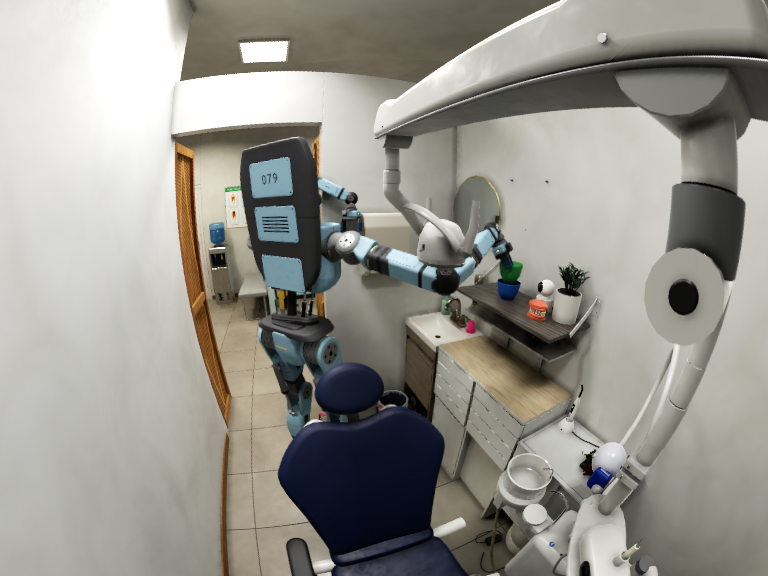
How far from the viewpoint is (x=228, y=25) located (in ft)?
4.069

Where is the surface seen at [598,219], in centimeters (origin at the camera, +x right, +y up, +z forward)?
(85.9, 27.4, 92.5)

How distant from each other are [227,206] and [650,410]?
5459 mm

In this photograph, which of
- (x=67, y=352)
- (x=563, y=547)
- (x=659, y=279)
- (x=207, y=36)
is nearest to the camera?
(x=659, y=279)

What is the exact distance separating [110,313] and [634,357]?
1887 mm

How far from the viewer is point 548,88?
170 millimetres

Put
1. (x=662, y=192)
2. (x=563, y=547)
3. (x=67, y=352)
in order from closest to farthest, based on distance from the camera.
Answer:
(x=67, y=352), (x=563, y=547), (x=662, y=192)

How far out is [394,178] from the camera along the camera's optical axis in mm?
708

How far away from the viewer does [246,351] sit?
121.76 inches

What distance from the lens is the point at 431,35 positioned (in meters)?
1.651

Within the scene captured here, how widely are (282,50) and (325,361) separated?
2.433 metres

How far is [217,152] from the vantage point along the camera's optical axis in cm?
397.4

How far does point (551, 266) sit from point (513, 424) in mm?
729

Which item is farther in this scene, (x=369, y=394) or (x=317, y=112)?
(x=317, y=112)

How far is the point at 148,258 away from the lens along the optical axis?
1004mm

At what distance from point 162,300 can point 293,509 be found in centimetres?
139.1

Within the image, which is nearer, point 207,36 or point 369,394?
point 369,394

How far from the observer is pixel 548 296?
3.718ft

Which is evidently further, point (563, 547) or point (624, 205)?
point (624, 205)

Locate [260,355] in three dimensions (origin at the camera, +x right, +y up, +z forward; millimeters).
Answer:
(-1395, -763, 3034)

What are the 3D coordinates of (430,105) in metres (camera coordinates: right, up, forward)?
(0.067, 0.261, 0.358)

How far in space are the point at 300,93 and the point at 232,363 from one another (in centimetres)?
270.6

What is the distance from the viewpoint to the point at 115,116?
0.591 m
